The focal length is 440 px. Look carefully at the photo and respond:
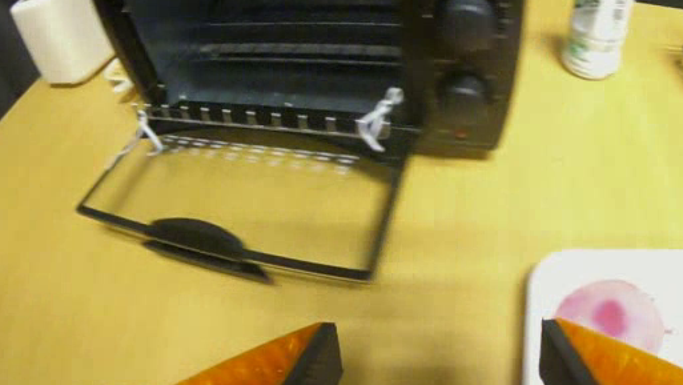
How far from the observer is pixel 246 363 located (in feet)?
0.409

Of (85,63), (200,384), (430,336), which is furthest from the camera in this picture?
(85,63)

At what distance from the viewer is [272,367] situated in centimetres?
12.3

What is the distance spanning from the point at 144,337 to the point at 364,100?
28.9cm

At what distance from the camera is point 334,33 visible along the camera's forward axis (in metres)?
0.399

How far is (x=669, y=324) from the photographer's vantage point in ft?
0.728

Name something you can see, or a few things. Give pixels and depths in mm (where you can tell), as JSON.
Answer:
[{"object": "white box-shaped appliance", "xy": [68, 13]}, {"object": "black toaster oven", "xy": [328, 13], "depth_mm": 405}, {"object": "wooden table", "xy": [446, 215], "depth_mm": 321}]

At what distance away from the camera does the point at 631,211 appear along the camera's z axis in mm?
284

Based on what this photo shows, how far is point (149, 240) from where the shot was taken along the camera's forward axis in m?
0.339

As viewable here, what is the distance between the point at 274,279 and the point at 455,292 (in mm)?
128

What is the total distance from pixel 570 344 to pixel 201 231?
0.798ft

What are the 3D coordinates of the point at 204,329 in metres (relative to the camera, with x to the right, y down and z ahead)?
(-0.104, 0.113, 0.293)

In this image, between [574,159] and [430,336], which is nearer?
[430,336]

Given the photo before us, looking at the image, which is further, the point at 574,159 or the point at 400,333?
the point at 574,159

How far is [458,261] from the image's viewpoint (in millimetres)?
294

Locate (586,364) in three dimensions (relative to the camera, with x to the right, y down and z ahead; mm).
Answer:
(66, 60, 103)

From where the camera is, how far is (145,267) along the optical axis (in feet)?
1.104

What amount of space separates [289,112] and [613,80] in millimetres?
335
